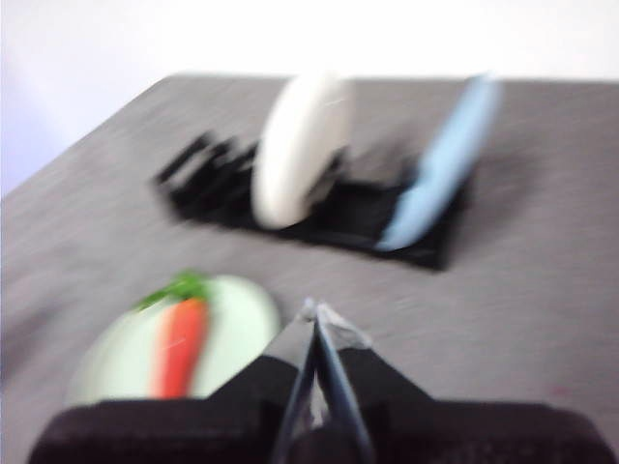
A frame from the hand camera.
How far does the camera sit from the rack located at (319, 217)? Tell me briefly.
Approximately 55.9cm.
quick check: the plate located at (238, 324) or the spot at (515, 382) closer to cam? Tell me briefly.
It looks like the spot at (515, 382) is nearer.
Quick one: depth of the spot at (604, 101)? Tell me briefly.
It's 63.5cm away.
